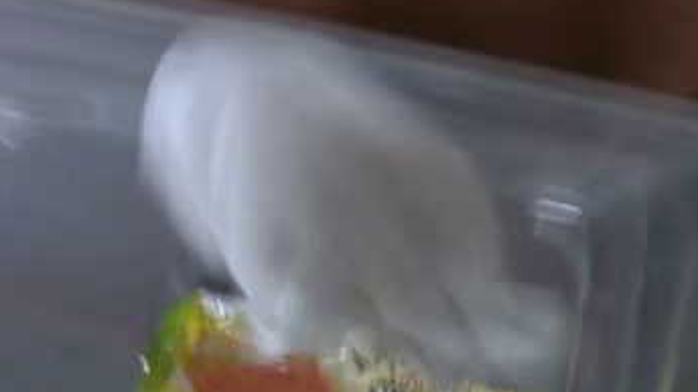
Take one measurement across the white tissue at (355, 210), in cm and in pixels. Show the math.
Actual span ≈ 9.0 cm
Endpoints: (255, 321), (432, 126)
Span in pixels = sqrt((432 - 255)^2 + (321 - 126)^2) = 263 px
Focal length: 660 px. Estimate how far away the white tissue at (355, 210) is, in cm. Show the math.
Distance from the camera = focal length * actual span / span in pixels = 660 * 9.0 / 263 = 22.6 cm
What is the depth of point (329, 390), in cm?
21.6
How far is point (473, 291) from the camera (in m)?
0.23
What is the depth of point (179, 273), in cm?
24.0
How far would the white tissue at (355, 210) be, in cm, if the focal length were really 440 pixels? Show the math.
Distance from the camera = focal length * actual span / span in pixels = 440 * 9.0 / 263 = 15.1 cm
